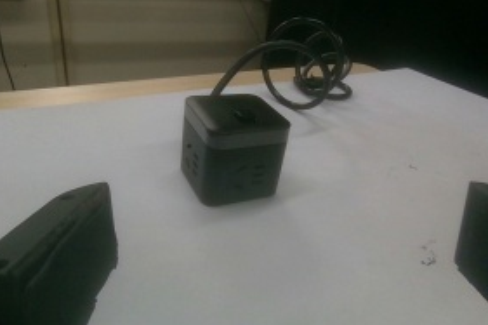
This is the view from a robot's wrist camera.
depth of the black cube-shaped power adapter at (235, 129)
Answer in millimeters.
233

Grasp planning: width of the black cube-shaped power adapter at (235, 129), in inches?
2.8

